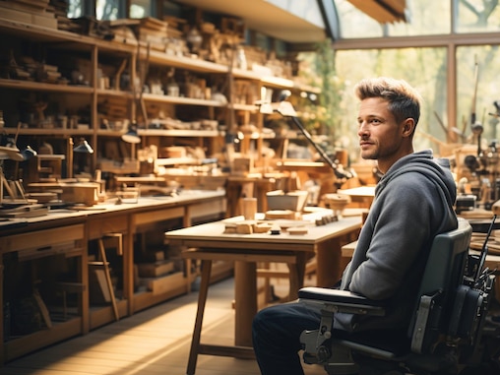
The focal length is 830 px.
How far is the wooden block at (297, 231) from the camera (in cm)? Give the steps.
Endpoints: (287, 231), (308, 231)
Actual size ≈ 11.3 cm
Apparent size = 308 - 287 = 21 px
Distance = focal length * actual size / apparent size = 830 * 11.3 / 21 = 446.6 cm
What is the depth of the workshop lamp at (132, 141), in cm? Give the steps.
Endpoints: (130, 123), (133, 158)
Actual size ≈ 27.7 cm
Apparent size = sqrt((133 - 130)^2 + (158 - 123)^2) = 35 px
Distance = focal length * actual size / apparent size = 830 * 27.7 / 35 = 656.9 cm
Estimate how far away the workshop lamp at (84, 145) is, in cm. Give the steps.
Endpoints: (73, 150), (93, 150)
Actual size ≈ 14.0 cm
Apparent size = 93 - 73 = 20 px
Distance = focal length * actual size / apparent size = 830 * 14.0 / 20 = 581.0 cm
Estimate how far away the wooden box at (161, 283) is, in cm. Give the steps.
Endpoints: (144, 287), (185, 279)
Actual size ≈ 33.8 cm
Apparent size = sqrt((185 - 144)^2 + (287 - 279)^2) = 42 px
Distance = focal length * actual size / apparent size = 830 * 33.8 / 42 = 668.0 cm
